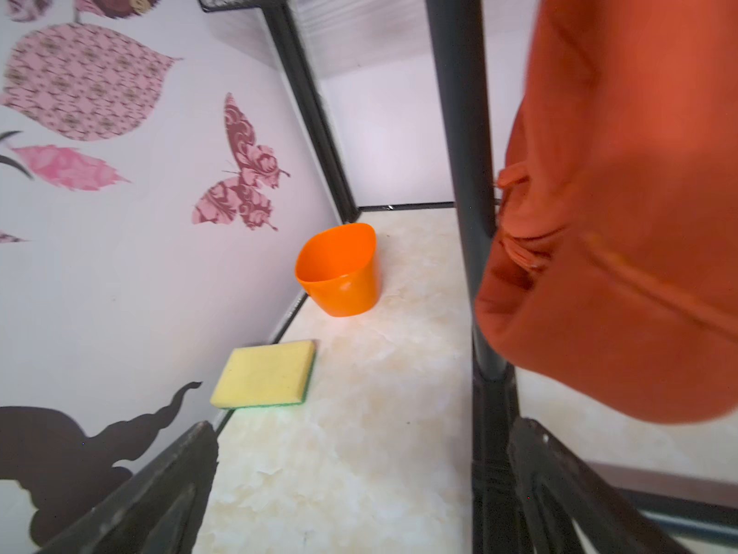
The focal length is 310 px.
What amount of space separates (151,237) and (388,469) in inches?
12.90

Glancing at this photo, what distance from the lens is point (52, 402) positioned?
0.888 feet

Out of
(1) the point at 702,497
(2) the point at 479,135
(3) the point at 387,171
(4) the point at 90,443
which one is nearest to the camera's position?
(2) the point at 479,135

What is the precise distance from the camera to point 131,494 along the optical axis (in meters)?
0.066

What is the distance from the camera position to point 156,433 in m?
0.350

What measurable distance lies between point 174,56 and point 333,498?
46.0 cm

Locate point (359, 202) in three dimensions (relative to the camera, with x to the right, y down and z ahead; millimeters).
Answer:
(-21, -150, 654)

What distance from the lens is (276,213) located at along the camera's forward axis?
50.0cm

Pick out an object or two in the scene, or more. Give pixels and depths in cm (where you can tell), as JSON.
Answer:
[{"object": "orange bag", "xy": [632, 239]}, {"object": "orange cup", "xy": [337, 267]}, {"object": "yellow sponge", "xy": [266, 373], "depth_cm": 36.0}]

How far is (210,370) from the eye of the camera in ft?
1.329

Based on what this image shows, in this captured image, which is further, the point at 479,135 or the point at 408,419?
the point at 408,419

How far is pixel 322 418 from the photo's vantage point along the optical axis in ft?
1.058

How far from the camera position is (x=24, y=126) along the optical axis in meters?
0.240

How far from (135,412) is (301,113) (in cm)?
47.2

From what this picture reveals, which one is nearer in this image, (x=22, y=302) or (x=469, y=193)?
(x=469, y=193)

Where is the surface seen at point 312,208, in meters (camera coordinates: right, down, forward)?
(-0.108, -0.122, 0.580)

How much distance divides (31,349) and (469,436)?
0.378 metres

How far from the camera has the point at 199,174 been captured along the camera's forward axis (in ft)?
1.241
